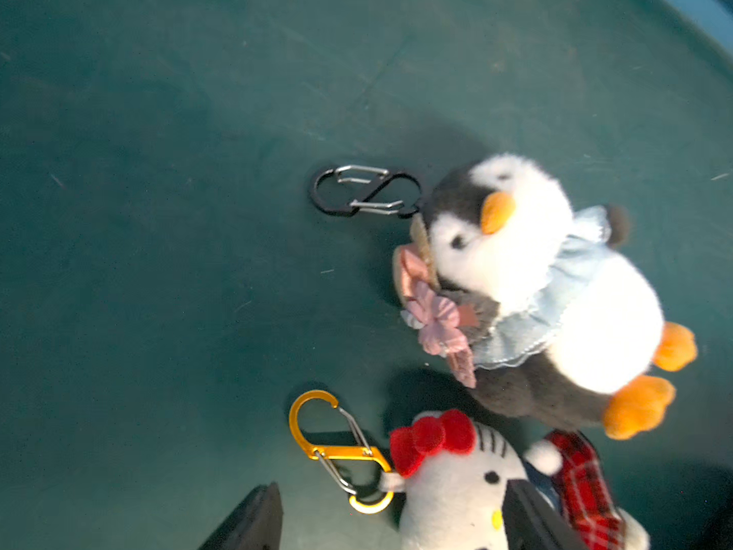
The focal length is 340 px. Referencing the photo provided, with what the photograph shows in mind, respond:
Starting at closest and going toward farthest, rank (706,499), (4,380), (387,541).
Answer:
(4,380) < (387,541) < (706,499)

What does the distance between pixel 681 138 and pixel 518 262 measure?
0.765ft

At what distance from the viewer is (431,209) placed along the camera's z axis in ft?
0.406

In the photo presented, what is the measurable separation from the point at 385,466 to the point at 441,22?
208 mm

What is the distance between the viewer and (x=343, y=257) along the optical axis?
0.152 meters

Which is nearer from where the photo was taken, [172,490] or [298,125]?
[172,490]

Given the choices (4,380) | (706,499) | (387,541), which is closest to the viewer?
(4,380)

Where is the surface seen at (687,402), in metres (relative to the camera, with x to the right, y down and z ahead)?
(0.209, 0.077, 0.201)

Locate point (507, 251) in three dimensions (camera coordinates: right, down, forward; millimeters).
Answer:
(48, -7, 111)

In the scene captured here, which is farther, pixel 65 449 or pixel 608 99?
pixel 608 99

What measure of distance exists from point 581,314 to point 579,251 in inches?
0.83

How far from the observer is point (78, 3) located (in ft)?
0.455

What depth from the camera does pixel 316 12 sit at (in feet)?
0.537

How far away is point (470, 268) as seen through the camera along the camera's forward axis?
0.114 m

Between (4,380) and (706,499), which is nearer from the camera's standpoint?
(4,380)

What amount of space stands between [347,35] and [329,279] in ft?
0.362

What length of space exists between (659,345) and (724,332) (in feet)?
0.595

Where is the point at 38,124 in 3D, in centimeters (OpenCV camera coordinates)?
(-11.2, -4.9, 13.0)

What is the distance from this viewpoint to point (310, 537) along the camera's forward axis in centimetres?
13.4

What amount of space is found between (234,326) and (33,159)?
3.32 inches

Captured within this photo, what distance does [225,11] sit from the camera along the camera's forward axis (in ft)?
0.500

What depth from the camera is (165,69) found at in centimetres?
14.3

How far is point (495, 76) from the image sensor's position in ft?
0.618
